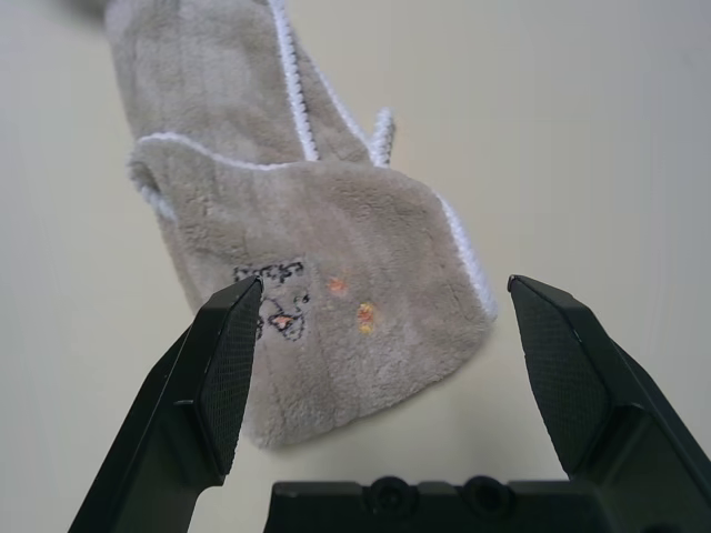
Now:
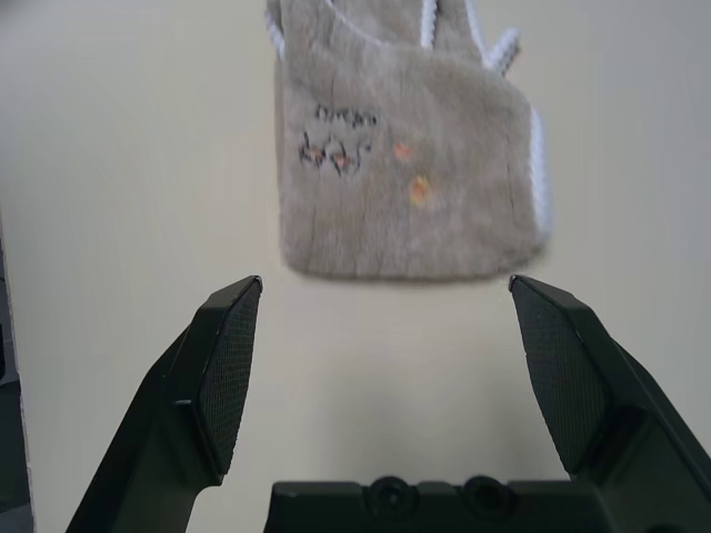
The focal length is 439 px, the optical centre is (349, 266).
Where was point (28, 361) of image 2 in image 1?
out of view
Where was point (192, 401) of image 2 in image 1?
on the gripper
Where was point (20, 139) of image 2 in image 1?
out of view
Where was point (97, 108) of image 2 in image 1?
out of view
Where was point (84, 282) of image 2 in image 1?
out of view
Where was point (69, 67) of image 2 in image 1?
out of view
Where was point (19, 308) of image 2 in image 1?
out of view
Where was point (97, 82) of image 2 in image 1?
out of view
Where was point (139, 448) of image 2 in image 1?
on the gripper
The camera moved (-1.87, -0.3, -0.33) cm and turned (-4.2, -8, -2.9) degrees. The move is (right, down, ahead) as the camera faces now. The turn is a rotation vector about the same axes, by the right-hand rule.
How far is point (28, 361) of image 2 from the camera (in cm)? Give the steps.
Match in image 1: out of view, so can't triangulate
Estimated depth ≈ 25.9 cm
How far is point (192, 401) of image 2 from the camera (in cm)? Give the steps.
Match in image 1: it moves with the camera, so can't triangulate
Estimated depth ≈ 8.0 cm
